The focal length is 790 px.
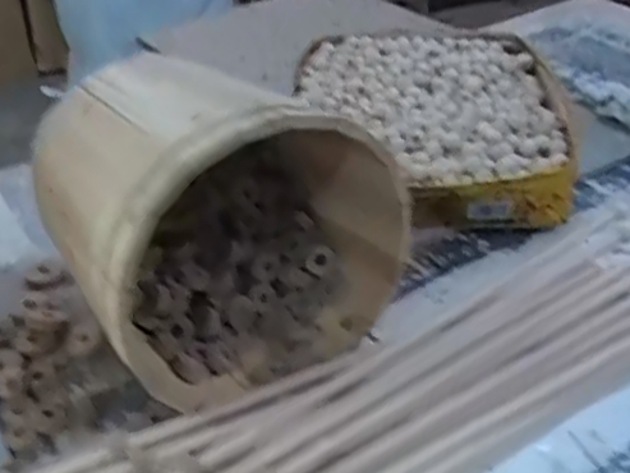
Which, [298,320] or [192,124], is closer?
[192,124]

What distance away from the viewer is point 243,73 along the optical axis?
153.1 centimetres

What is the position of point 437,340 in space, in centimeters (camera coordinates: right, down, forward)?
(9.7, 8.2, 62.5)

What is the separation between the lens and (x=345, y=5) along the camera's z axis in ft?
5.512

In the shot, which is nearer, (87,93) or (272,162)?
(87,93)

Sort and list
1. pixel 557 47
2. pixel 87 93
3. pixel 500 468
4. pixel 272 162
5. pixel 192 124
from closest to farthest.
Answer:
pixel 192 124 < pixel 500 468 < pixel 87 93 < pixel 272 162 < pixel 557 47

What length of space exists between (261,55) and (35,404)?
3.581 ft

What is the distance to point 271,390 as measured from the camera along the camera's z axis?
556 mm

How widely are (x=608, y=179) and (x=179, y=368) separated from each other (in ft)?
1.693

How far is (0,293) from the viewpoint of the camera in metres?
0.717

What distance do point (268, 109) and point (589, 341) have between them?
0.323 m

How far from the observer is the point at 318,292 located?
0.645 meters

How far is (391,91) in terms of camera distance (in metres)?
0.894

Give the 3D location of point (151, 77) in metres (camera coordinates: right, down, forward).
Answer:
(-0.122, -0.119, 0.596)

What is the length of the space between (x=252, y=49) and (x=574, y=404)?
1177 mm

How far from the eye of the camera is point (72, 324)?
662mm

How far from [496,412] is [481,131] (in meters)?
0.328

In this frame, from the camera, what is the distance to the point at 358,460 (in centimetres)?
53.6

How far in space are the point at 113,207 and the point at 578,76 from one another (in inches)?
29.51

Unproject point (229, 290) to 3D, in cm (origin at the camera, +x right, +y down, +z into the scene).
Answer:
(-6.9, 4.4, 63.7)

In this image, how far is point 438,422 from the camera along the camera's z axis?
568 mm

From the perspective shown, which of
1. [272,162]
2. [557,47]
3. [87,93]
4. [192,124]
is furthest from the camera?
[557,47]

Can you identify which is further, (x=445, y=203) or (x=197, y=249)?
(x=445, y=203)
